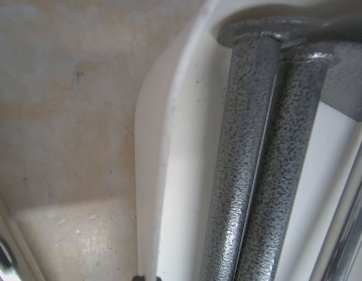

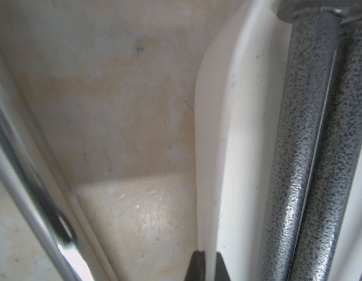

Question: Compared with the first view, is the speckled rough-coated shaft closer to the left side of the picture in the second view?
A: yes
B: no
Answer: B

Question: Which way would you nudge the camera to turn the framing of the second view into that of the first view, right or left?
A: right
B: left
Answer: A

